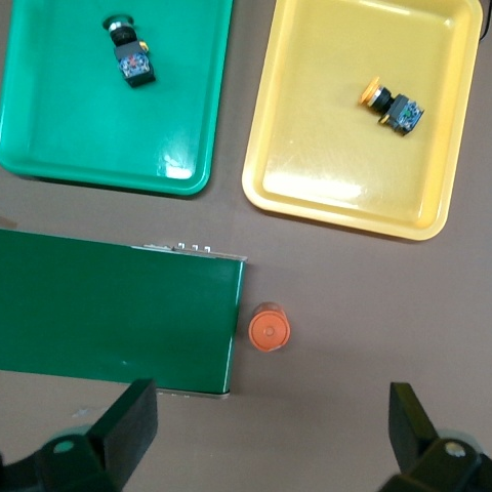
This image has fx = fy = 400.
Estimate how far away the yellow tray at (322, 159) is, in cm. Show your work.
True span ≈ 26.4 cm
Edges: (260, 85), (462, 123)
Span in the image = √((462 − 260)² + (123 − 85)²) = 206 px
Distance = focal length × true span ÷ span in the image = 400 × 26.4 ÷ 206 = 51.3 cm
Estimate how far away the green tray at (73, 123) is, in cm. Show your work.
True span ≈ 25.3 cm
Edges: (4, 71), (218, 99)
Span in the image = √((218 − 4)² + (99 − 71)²) = 216 px
Distance = focal length × true span ÷ span in the image = 400 × 25.3 ÷ 216 = 46.9 cm
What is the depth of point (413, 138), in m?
0.532
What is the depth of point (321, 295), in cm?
51.9
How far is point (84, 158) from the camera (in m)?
0.495
